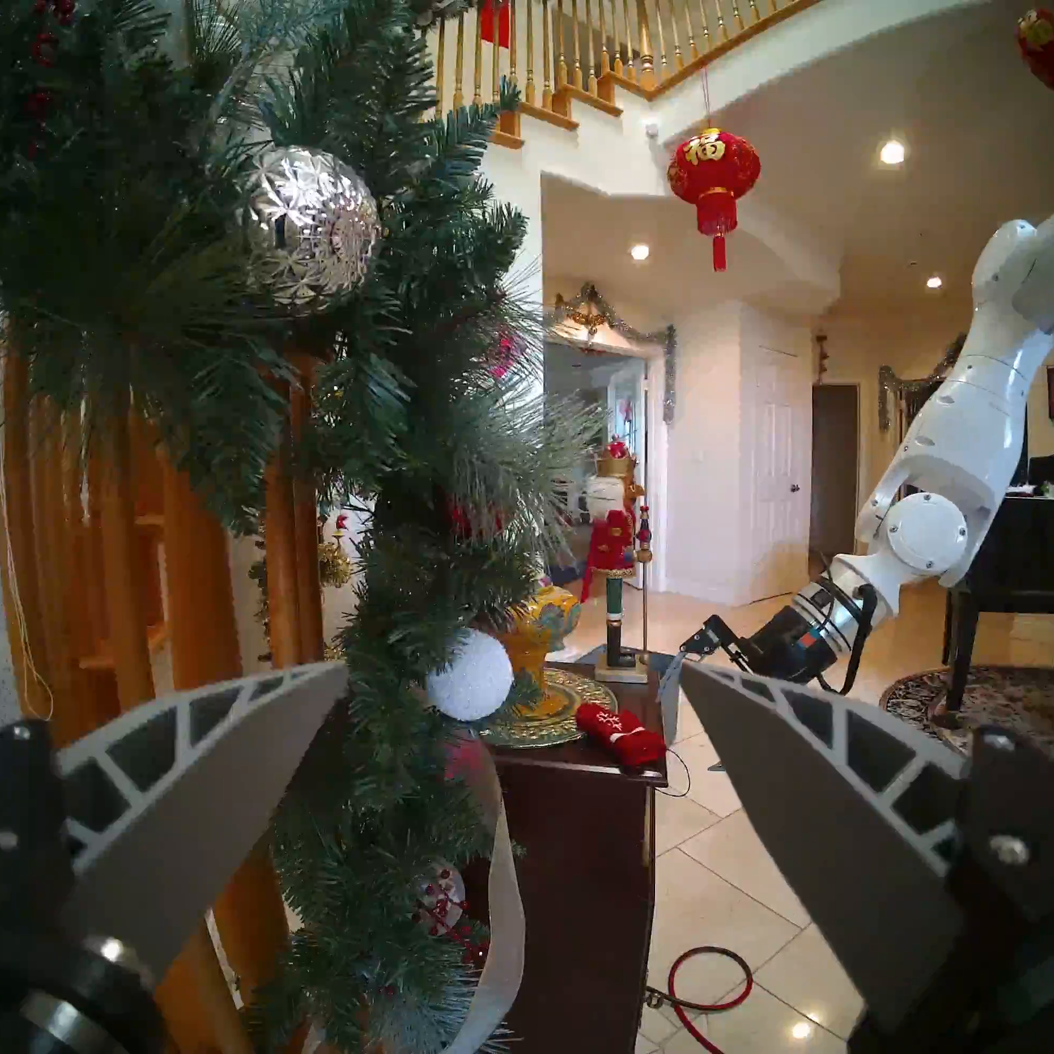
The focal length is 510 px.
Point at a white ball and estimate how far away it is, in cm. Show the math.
Pixel: (472, 686)
Endpoints: (446, 714), (501, 644)
Span in the image = √((501 - 446)² + (714 - 644)²) = 89 px
True span ≈ 6.7 cm
Distance = focal length · true span / span in the image = 510 · 6.7 / 89 = 38.4 cm
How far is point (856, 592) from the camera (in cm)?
44.5
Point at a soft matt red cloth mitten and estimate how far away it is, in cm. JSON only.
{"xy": [632, 744], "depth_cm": 55.3}
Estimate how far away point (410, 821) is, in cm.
36.7
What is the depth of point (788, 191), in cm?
263.3
